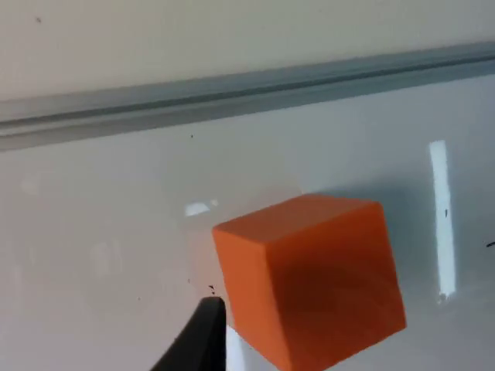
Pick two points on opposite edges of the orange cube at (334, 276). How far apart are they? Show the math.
Actual span ≈ 6.8 cm
Edges: (229, 302), (393, 263)
Span in pixels = √((393 − 229)² + (302 − 263)²) = 169 px
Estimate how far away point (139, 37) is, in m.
0.20
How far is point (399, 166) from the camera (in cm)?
24.6
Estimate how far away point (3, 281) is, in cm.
17.6
